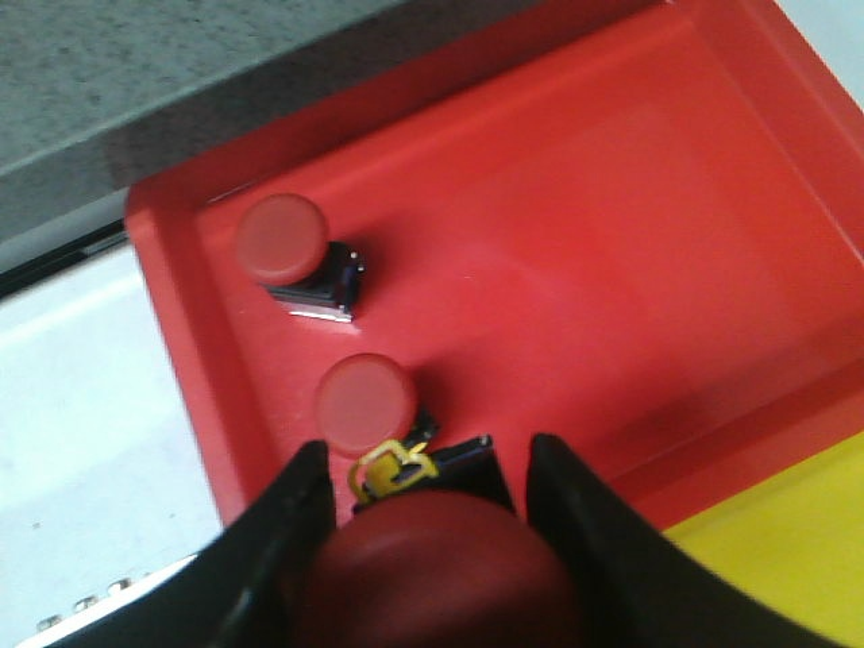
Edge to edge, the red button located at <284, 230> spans 4 cm.
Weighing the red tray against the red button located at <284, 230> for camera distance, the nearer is the red button.
